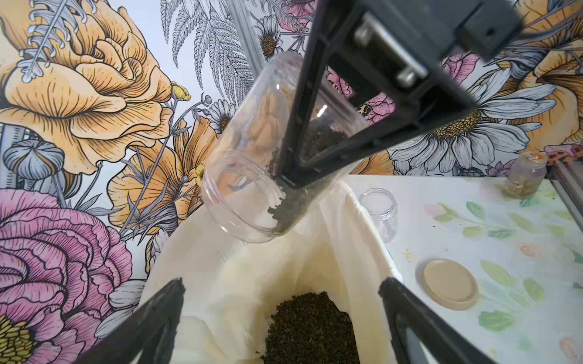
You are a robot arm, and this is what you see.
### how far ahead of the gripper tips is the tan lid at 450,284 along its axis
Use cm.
18.8 centimetres.

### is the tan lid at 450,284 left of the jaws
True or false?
False.

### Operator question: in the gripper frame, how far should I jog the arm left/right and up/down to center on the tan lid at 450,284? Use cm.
Right: 30.3 centimetres and down: 24.8 centimetres.

